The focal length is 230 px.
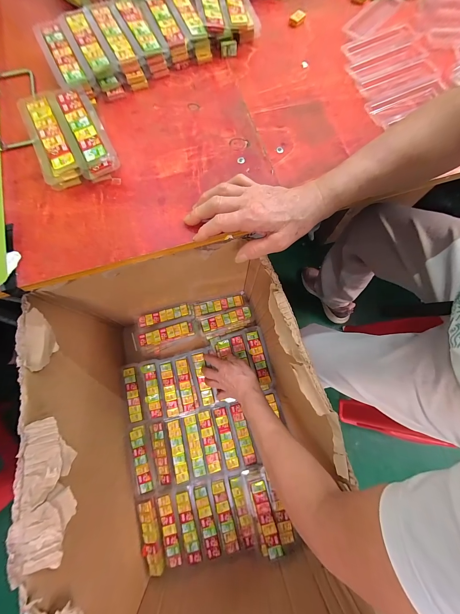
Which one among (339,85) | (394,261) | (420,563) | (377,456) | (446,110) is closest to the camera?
(420,563)

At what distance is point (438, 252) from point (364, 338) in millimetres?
220

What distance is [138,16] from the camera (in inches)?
13.61

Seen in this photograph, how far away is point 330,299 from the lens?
82.1cm

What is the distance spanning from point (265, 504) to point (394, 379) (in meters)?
0.333

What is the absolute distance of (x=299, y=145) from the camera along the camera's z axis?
33.1cm

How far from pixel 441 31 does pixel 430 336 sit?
51.6cm

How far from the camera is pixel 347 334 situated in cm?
46.4

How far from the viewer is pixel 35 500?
0.855ft

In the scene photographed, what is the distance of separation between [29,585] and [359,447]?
90.3cm

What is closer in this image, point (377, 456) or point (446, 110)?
point (446, 110)

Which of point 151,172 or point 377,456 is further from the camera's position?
point 377,456

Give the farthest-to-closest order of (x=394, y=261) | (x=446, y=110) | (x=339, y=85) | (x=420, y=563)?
(x=394, y=261) > (x=339, y=85) > (x=446, y=110) > (x=420, y=563)

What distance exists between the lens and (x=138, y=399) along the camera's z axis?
0.539 m

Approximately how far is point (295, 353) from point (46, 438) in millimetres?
332

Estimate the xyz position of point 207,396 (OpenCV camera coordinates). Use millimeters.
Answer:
(-54, 211, 549)

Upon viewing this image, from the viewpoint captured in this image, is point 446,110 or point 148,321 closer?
point 446,110

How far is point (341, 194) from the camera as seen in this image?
0.253m

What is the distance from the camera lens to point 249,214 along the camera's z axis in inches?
9.85

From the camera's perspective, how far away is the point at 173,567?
0.450 metres

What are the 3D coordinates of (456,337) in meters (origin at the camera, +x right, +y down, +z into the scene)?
(0.226, 0.031, 0.232)

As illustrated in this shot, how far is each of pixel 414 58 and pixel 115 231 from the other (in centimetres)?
53.5

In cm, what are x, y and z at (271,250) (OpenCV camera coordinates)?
(4.9, -6.6, 26.9)
